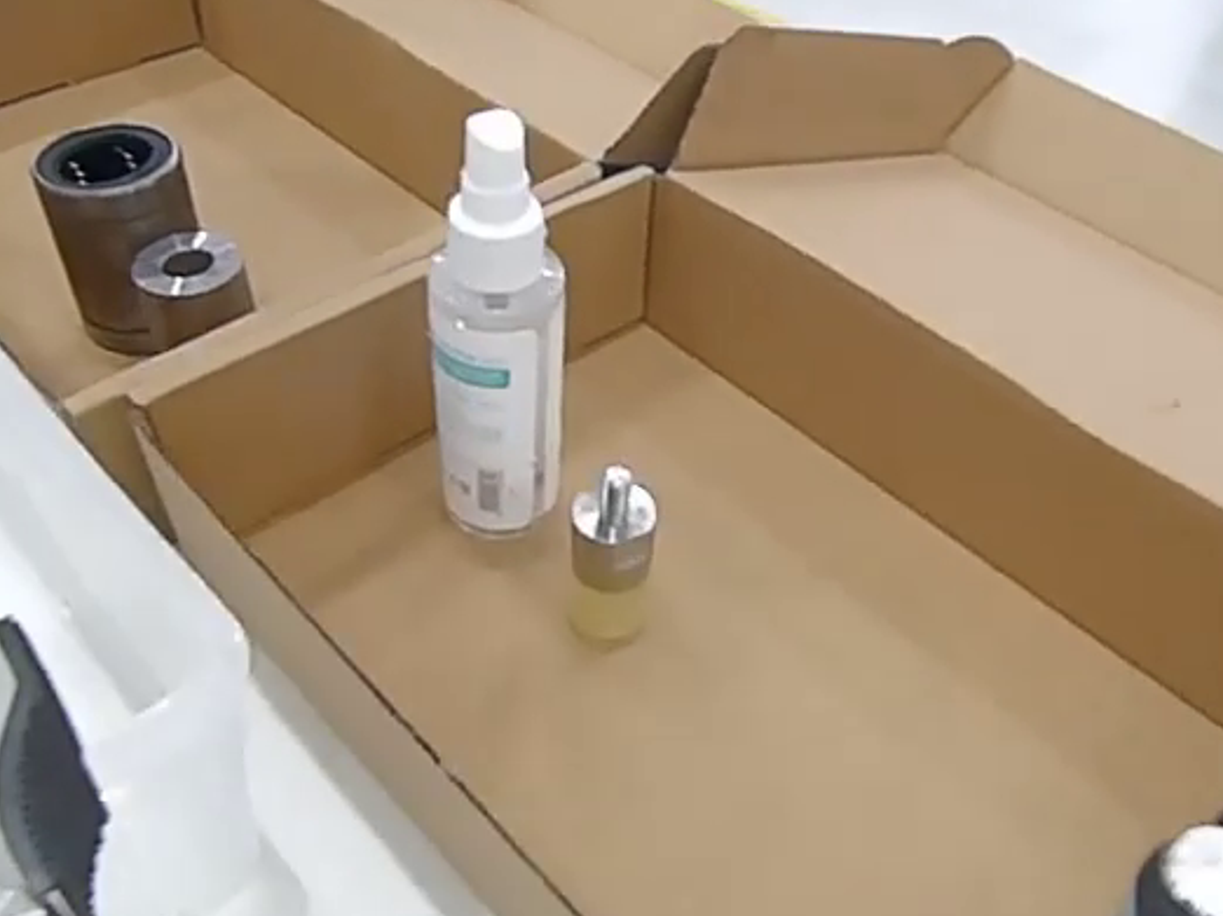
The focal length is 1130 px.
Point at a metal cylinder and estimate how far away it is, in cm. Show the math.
Location: (115, 186)
Edges: (62, 258), (195, 214)
Size in the image = √((195 - 62)² + (258 - 214)²) = 140 px
Actual size ≈ 4.9 cm
Depth = focal length · actual size / size in the image = 1130 · 4.9 / 140 = 39.5 cm
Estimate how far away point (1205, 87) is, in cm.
216.1
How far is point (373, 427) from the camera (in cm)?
38.9
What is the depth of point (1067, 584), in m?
0.368
